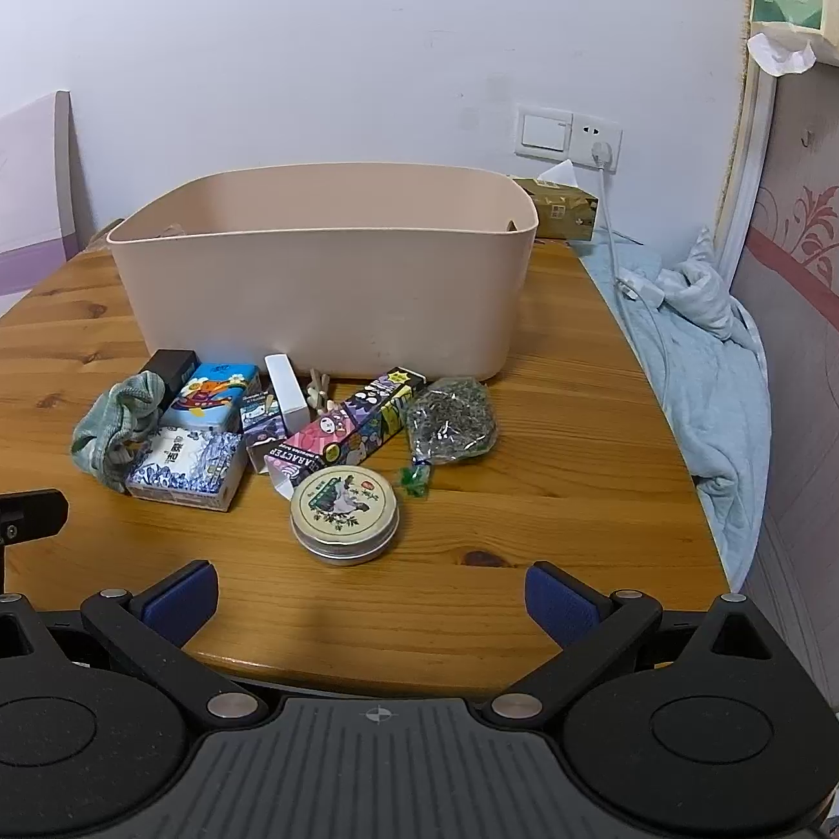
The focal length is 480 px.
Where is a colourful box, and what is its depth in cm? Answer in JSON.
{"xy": [369, 417], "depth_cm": 27.9}
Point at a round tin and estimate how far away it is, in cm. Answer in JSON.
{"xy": [344, 511], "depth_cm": 23.4}
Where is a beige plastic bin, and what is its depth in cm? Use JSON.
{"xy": [351, 269], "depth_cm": 26.3}
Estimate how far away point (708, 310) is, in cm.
51.6
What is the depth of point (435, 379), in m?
0.327
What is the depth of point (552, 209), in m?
0.536
